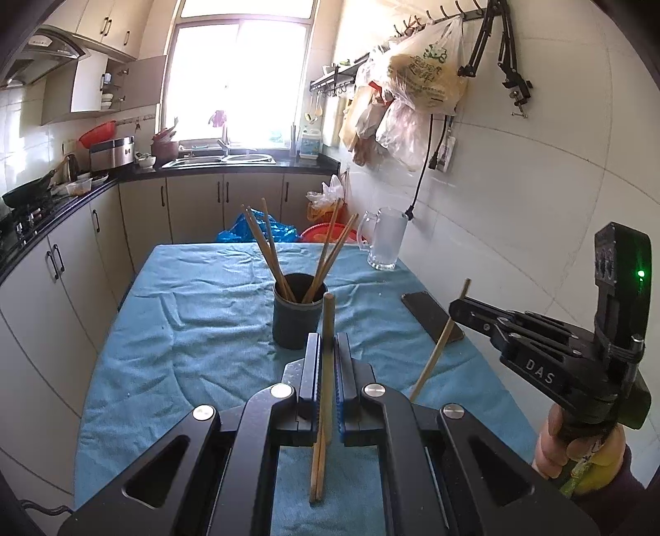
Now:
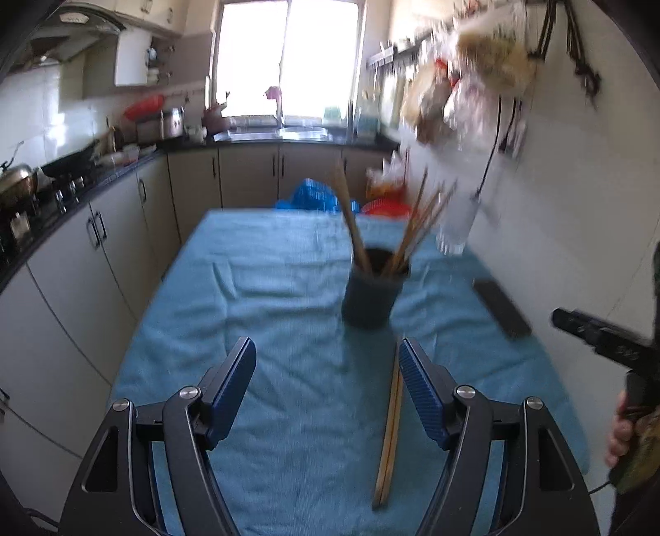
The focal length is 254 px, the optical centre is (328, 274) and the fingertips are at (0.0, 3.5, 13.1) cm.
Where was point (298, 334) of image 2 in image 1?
[234, 356]
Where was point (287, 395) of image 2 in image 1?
[227, 409]
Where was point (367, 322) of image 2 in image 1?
[293, 342]
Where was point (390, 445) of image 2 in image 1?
[320, 447]
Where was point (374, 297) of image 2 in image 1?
[298, 319]
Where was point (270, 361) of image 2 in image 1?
[212, 381]
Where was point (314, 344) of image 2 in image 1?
[249, 364]
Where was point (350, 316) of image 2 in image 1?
[278, 338]
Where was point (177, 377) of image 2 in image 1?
[136, 399]
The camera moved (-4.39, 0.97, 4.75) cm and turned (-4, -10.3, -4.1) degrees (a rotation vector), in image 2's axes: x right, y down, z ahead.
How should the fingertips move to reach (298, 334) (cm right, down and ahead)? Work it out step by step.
Same point in image 1: (234, 356)
Lens distortion: too large to triangulate
Estimated depth ~ 34.2 cm
Right of the camera ~ -4.2 cm
Down from the camera ~ 8.2 cm
From the fingertips = (right, down, depth) - fingertips = (-4.2, 8.2, 34.2) - (0.0, 3.5, 13.1) = (-4.2, 4.7, 21.1) cm
If I closed now, would that point be between the fingertips? no
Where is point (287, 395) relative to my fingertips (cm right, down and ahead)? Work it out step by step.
Same point in image 1: (227, 409)
Lens distortion: too large to triangulate
Estimated depth ~ 26.8 cm
Right of the camera ~ -4.7 cm
Down from the camera ~ 13.9 cm
From the fingertips = (right, down, depth) - fingertips = (-4.7, 13.9, 26.8) - (0.0, 3.5, 13.1) = (-4.7, 10.4, 13.7) cm
If I closed now, would that point be between the fingertips? no
